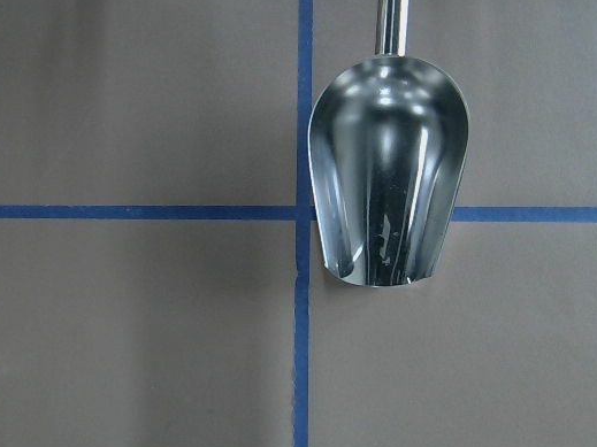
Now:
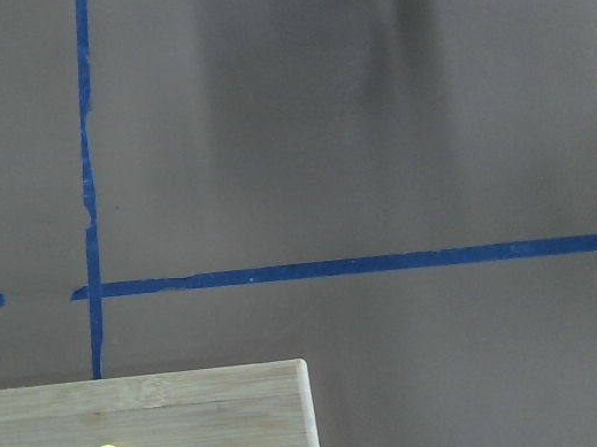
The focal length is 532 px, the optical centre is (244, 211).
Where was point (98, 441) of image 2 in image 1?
out of view
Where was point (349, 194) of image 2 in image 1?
[12, 150]
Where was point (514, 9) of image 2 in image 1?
[168, 7]
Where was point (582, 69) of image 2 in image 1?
[209, 67]
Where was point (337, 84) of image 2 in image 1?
[19, 52]
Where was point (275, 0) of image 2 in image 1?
out of view
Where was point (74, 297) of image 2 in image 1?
out of view
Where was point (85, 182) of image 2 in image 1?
out of view
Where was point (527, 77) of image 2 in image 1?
[166, 68]
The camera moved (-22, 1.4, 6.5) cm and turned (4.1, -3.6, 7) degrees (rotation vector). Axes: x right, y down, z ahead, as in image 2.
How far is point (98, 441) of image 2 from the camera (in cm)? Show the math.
Same point in image 1: out of view, so can't triangulate
Depth ≈ 34.6 cm
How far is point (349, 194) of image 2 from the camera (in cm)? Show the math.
Same point in image 1: (12, 150)
Lens distortion: small
Without the rotation = (12, 150) rotated by (-4.1, 3.6, -7) degrees = (48, 215)
Parallax in x = 48 - 349 = -301 px
Pixels from centre = 48 - 244 = -196 px
Depth = (focal length · move right - pixels from centre · move ahead) / parallax = (532 · (-22) - (-196) · 6.5) / (-301) = (-11704 - (-1274)) / (-301) = -10430 / (-301) = 34.7 cm
